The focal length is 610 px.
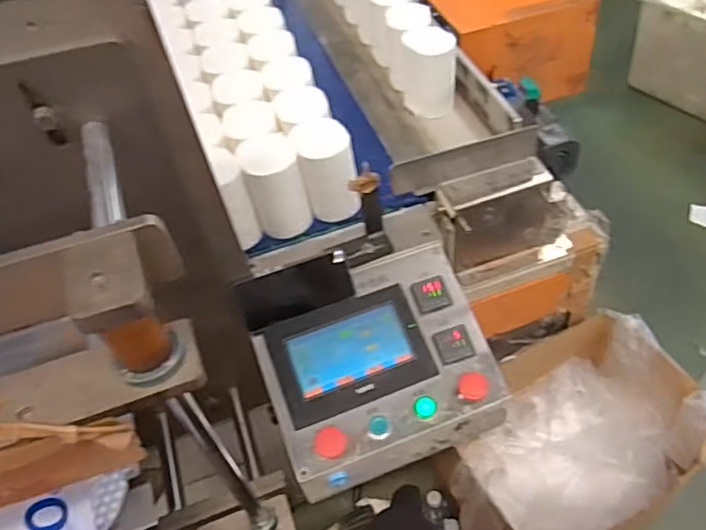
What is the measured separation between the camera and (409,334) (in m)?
0.85

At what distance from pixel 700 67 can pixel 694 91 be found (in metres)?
0.10

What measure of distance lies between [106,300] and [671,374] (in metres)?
1.12

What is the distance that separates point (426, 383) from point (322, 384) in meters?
0.14

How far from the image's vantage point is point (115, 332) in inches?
17.55

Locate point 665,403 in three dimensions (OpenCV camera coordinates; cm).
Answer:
(64.8, 28.5, 117.3)

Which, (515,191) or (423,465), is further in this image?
(423,465)

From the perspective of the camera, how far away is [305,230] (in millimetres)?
983

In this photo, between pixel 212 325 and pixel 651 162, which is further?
pixel 651 162

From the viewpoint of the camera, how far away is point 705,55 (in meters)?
2.22

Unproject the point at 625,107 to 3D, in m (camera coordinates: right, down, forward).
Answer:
(1.210, -0.692, 2.592)

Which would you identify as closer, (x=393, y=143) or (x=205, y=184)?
(x=205, y=184)

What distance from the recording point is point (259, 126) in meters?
0.96

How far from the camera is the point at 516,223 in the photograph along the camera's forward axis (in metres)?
1.02

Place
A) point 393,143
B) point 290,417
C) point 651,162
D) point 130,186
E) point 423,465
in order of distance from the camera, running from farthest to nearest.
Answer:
point 651,162, point 423,465, point 393,143, point 290,417, point 130,186

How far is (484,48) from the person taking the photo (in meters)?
1.22

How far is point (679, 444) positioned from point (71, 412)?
112.5cm

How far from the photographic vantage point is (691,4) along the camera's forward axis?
222.2cm

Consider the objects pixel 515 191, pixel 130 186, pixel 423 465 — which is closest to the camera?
pixel 130 186

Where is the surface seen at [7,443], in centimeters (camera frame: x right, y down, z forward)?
(-24.5, 12.9, 46.2)

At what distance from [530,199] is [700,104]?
1.83 m

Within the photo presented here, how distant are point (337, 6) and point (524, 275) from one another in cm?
79.0

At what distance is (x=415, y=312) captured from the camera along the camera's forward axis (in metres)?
0.86
